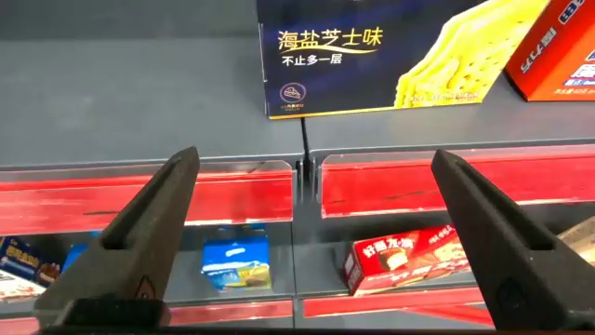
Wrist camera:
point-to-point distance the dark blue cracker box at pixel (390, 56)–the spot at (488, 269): 13.6 cm
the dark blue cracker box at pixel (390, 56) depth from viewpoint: 18.3 cm
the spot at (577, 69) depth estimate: 20.4 cm
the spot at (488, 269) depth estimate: 8.8 cm
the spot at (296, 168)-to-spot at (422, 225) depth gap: 33.0 cm
